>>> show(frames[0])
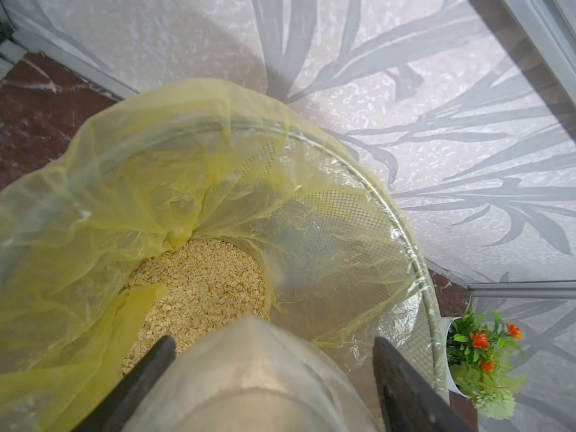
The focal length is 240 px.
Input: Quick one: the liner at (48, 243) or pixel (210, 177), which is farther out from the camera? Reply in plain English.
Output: That's pixel (210, 177).
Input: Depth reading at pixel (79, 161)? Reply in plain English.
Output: That's 92 millimeters.
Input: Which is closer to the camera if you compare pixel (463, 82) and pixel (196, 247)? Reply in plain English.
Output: Pixel (463, 82) is closest.
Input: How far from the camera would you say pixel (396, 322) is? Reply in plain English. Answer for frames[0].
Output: Its depth is about 204 millimeters.
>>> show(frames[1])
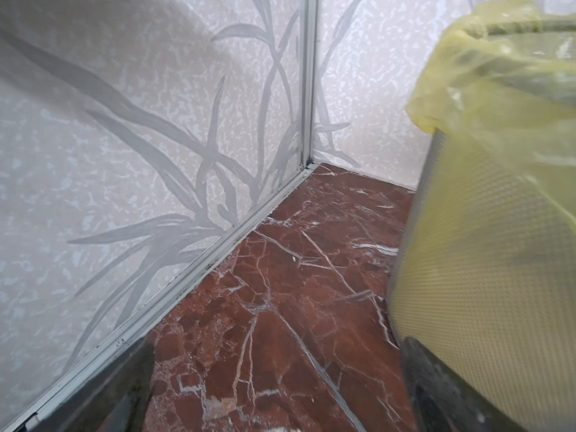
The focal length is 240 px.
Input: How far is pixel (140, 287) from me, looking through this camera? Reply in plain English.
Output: That's 380 millimeters.
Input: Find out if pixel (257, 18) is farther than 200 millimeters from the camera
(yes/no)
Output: yes
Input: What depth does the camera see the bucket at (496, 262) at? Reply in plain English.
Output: About 161 millimeters from the camera.
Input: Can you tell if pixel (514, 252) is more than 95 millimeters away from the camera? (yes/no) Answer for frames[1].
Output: yes
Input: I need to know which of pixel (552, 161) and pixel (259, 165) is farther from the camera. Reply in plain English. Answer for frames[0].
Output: The farther one is pixel (552, 161).
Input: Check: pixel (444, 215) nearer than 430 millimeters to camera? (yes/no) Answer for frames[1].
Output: yes
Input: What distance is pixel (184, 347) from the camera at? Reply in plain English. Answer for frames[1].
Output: Looks like 298 millimeters.
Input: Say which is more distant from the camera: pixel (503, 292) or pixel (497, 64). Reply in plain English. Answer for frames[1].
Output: Pixel (503, 292), it's more distant.
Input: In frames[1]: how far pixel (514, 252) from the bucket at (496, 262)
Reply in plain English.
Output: About 15 millimeters.
